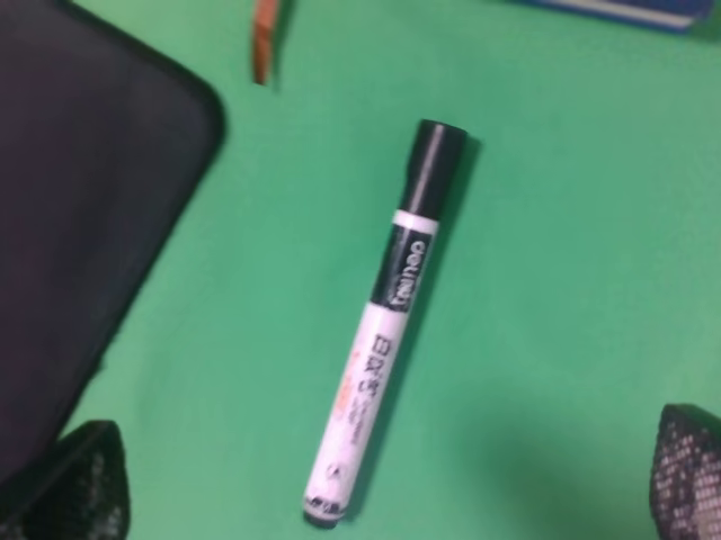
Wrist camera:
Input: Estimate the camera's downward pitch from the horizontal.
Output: 83 deg.
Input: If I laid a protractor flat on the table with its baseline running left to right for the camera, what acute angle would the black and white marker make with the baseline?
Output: 73 deg.
